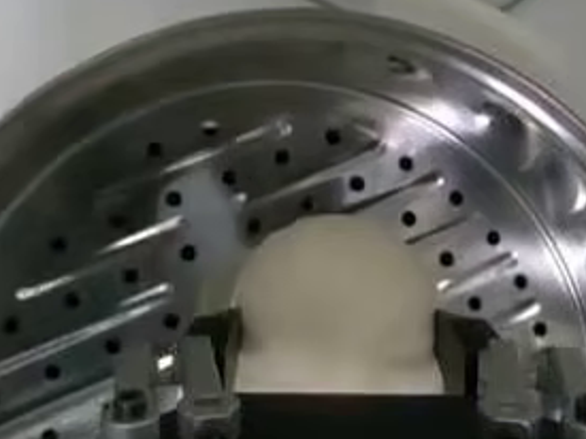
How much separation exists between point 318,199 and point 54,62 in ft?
0.74

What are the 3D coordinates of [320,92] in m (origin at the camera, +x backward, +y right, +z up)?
(-0.309, 0.012, 0.056)

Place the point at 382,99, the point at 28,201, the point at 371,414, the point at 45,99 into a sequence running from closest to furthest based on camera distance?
the point at 371,414, the point at 45,99, the point at 28,201, the point at 382,99

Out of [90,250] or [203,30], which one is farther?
[90,250]

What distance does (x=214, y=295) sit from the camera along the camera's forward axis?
0.971 ft

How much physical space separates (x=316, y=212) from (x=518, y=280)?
3.93 inches

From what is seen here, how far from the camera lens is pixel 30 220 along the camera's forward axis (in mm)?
279

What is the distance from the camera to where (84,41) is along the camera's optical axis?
444mm

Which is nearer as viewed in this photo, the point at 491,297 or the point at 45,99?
the point at 45,99

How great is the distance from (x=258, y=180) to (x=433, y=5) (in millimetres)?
106

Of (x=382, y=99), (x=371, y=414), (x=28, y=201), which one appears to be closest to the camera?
(x=371, y=414)

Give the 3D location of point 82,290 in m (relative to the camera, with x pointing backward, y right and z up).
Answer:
(-0.291, -0.086, -0.028)

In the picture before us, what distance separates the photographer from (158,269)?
29.6 centimetres

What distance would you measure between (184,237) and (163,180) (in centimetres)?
2.6

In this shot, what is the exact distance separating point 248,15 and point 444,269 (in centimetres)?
14.6

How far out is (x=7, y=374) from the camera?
28.3cm

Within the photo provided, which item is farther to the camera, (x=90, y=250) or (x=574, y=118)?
(x=90, y=250)

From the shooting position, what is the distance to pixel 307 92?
30.9 centimetres

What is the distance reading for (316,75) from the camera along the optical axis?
0.30m

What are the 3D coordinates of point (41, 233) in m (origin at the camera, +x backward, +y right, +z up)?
(-0.285, -0.101, -0.005)

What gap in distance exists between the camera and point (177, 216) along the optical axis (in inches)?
11.78

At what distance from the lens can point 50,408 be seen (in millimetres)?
284

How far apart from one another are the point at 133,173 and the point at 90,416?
98 mm
